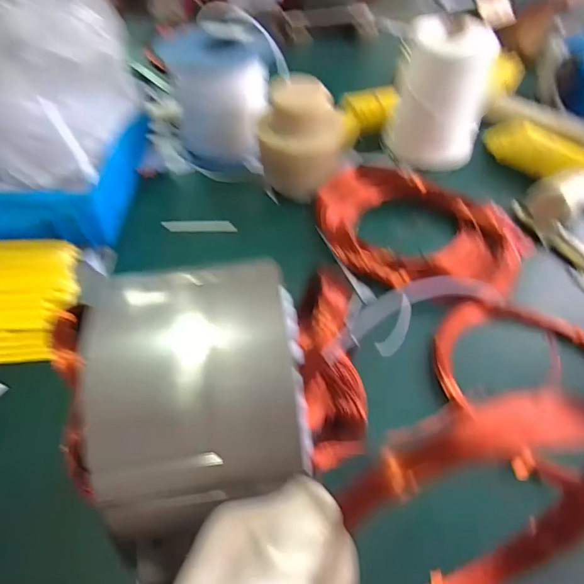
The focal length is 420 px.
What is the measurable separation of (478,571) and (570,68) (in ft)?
2.41

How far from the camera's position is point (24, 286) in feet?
1.51

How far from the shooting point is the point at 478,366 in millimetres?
483

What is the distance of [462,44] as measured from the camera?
518 mm

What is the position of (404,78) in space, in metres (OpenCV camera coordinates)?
(0.148, -0.280, 0.557)

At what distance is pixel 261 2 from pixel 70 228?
3.154 feet

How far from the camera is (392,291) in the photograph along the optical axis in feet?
1.56

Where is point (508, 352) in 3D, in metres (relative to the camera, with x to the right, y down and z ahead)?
(0.237, 0.066, 0.464)

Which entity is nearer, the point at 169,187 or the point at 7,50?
the point at 7,50

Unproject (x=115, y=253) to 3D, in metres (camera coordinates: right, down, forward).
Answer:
(-0.215, -0.047, 0.518)

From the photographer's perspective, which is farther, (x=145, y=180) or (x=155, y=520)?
(x=145, y=180)

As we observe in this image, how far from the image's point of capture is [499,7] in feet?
2.88

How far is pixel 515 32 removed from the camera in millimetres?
837

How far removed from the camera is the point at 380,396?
1.470ft

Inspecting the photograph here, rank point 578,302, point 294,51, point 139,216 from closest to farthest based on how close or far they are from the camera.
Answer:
point 578,302 < point 139,216 < point 294,51

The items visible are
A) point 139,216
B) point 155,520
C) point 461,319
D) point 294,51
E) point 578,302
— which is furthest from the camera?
point 294,51

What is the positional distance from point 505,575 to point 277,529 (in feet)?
0.57

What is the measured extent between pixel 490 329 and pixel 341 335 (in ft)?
0.97

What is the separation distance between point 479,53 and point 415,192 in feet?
0.58

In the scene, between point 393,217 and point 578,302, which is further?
point 393,217

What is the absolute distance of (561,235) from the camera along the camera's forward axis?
519mm

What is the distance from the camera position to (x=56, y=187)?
1.618 ft

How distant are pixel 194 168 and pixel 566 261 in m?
0.51
